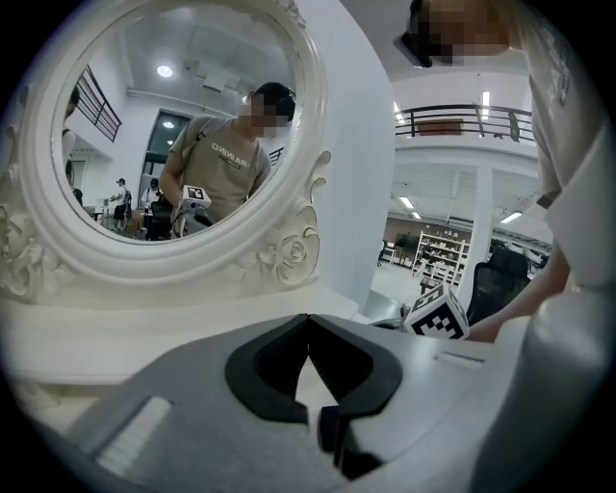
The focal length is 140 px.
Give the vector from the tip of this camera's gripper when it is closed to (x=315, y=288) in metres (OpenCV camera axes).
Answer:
(0.011, 0.063, 0.250)

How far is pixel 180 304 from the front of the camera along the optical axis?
17.1 cm

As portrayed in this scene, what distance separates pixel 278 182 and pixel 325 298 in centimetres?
25.9

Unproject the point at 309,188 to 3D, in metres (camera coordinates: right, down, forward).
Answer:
(0.003, -0.113, 0.289)

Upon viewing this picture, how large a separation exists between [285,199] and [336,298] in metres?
0.245

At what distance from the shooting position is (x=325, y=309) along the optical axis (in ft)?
0.882

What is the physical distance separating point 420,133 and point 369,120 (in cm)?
319.7

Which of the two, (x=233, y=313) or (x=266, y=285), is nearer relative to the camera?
(x=233, y=313)

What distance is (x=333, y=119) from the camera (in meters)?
0.304

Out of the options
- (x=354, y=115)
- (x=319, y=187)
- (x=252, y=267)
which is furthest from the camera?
(x=354, y=115)

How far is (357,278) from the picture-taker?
63.0 cm

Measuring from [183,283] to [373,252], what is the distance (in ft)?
2.439

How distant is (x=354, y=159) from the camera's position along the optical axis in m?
0.407

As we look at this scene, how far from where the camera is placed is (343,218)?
431 millimetres

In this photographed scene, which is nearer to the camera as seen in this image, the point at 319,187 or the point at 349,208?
the point at 319,187

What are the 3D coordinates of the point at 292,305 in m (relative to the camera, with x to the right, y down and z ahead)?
(-0.030, 0.121, 0.264)

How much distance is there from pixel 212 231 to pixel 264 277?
12.9 centimetres

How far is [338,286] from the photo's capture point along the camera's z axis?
1.700 ft

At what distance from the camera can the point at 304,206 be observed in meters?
0.284

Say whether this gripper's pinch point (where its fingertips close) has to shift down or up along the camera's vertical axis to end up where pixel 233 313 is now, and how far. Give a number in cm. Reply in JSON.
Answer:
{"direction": "down", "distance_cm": 6.1}

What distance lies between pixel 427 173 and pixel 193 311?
12.967 ft

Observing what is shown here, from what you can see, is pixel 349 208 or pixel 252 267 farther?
pixel 349 208

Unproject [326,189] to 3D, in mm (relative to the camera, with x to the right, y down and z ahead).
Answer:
(47, -133, 346)

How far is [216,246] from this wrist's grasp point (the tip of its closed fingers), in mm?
165

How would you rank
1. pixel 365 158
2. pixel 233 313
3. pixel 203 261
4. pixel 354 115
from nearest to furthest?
pixel 203 261 < pixel 233 313 < pixel 354 115 < pixel 365 158

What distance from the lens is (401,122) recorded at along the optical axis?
2300 millimetres

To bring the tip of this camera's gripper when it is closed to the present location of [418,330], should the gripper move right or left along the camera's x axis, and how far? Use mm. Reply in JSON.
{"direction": "right", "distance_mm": 126}
